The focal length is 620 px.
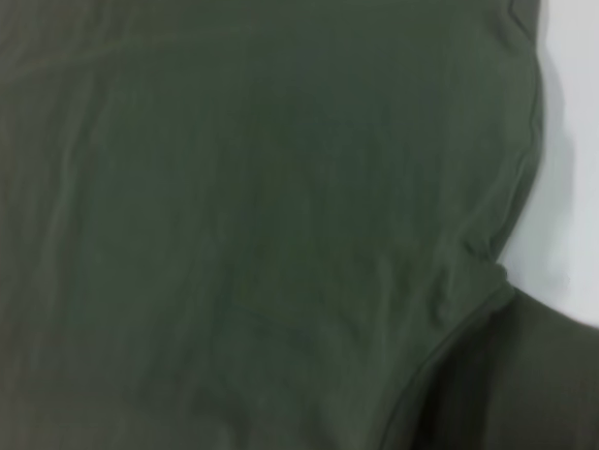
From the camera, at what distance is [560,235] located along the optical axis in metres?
0.245

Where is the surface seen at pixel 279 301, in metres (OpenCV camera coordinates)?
(-0.009, 0.034, 0.277)

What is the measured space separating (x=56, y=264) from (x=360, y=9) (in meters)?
0.213

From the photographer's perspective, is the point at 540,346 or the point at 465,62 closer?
the point at 540,346

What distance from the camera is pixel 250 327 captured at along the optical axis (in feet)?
0.906

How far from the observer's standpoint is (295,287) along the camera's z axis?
0.277 metres

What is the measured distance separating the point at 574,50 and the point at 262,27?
6.64 inches

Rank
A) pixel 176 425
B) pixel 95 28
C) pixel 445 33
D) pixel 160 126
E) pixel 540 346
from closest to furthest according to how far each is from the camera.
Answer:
pixel 540 346 < pixel 176 425 < pixel 445 33 < pixel 160 126 < pixel 95 28

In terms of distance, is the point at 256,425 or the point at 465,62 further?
the point at 465,62

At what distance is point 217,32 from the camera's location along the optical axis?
0.374m

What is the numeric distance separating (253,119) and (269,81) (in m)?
0.025

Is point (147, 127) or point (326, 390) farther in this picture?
point (147, 127)

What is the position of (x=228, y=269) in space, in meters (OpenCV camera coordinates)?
(-0.033, 0.021, 0.295)

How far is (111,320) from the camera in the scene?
1.008 ft

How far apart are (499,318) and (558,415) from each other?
0.128ft

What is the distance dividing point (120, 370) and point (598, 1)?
27.6 cm

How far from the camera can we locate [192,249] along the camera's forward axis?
308mm

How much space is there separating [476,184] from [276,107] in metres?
0.118

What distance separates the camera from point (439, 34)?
30.8 centimetres

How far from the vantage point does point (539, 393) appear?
8.71 inches

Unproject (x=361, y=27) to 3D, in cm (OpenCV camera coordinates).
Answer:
(3.3, -10.4, 33.1)

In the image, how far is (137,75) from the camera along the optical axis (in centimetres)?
38.4

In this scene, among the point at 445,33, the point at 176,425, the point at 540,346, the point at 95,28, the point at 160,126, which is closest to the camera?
the point at 540,346
